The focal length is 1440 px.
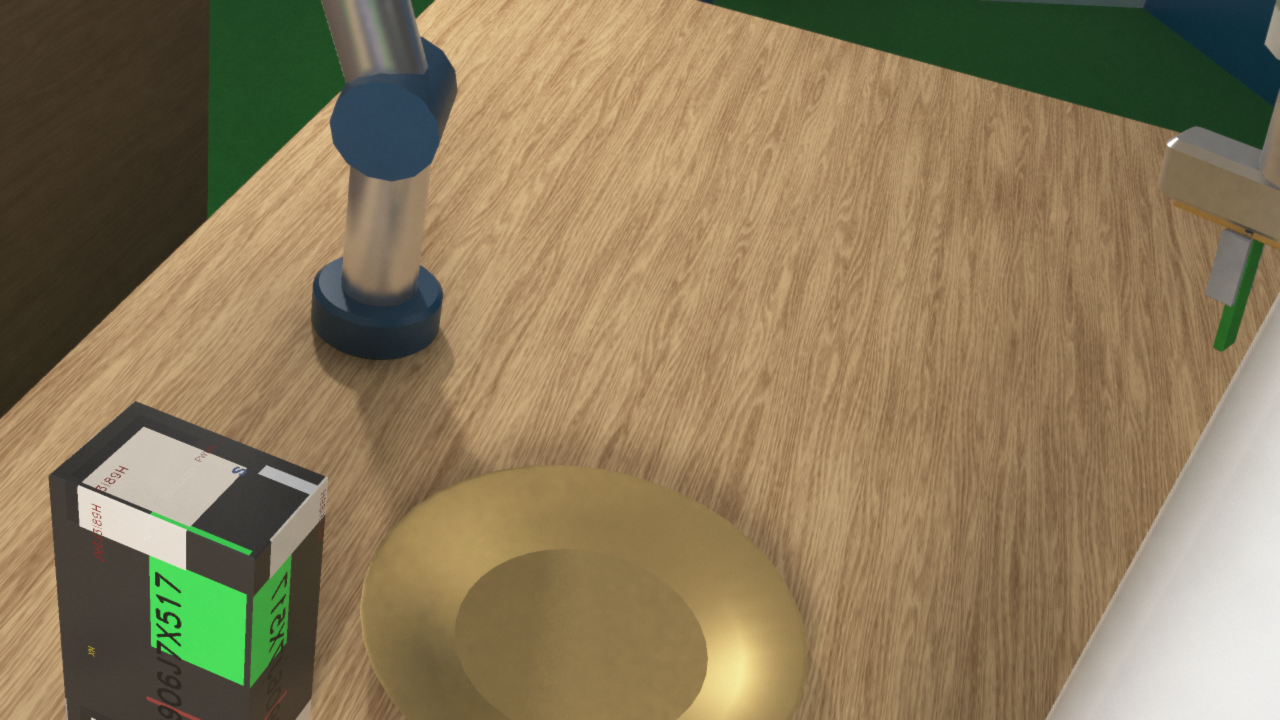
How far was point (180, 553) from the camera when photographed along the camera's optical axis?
61.7cm

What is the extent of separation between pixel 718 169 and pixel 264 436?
21.82 inches

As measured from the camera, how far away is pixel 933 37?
3783 mm

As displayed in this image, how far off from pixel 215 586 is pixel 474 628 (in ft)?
0.722

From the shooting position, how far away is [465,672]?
78.8 centimetres

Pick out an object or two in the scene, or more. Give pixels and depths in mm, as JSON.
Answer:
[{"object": "box", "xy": [185, 574], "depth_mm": 624}]

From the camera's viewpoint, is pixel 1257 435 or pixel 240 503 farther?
pixel 240 503

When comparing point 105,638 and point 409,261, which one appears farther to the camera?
point 409,261

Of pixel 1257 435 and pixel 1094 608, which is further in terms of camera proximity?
pixel 1094 608

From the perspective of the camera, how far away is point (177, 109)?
70.76 inches

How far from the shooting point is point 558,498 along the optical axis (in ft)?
2.942

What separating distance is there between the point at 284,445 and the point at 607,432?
21.5 cm

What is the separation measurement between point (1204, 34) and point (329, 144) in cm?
346.0

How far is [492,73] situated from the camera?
54.74 inches

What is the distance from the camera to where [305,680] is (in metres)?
0.721

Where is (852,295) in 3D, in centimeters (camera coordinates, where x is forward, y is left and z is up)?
(118.5, -17.5, 5.3)

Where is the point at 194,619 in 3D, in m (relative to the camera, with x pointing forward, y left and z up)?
(0.638, 0.197, -0.115)

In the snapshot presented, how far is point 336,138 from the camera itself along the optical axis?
905 millimetres
